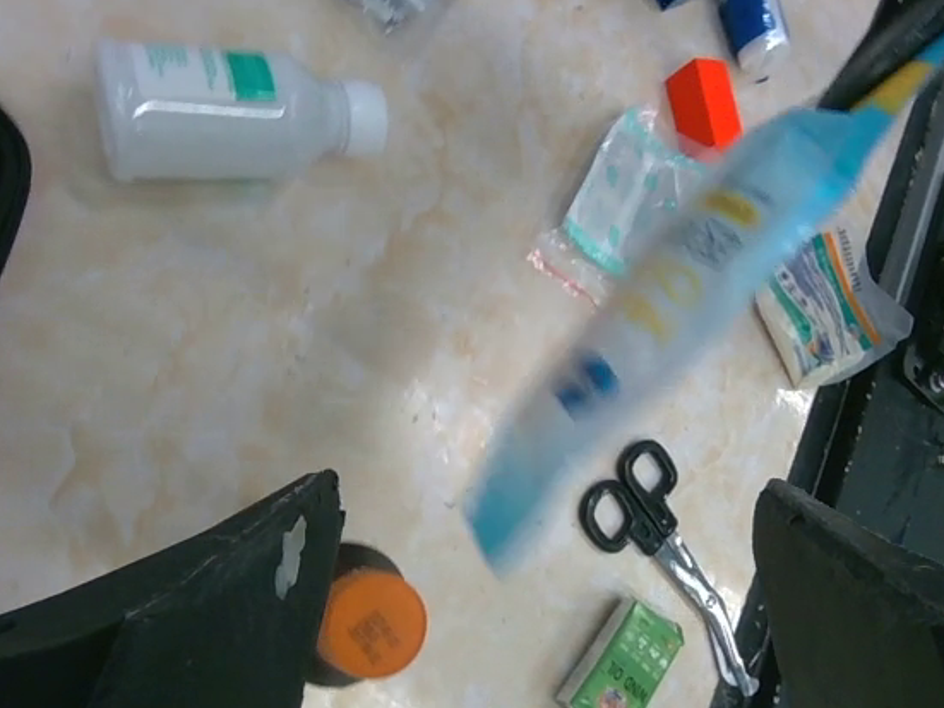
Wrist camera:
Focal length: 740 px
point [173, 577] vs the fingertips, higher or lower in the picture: Lower
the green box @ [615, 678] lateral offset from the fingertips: Right 3.4 cm
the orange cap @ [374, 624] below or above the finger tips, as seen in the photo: Below
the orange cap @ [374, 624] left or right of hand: Left
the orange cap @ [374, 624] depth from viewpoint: 20.1 cm
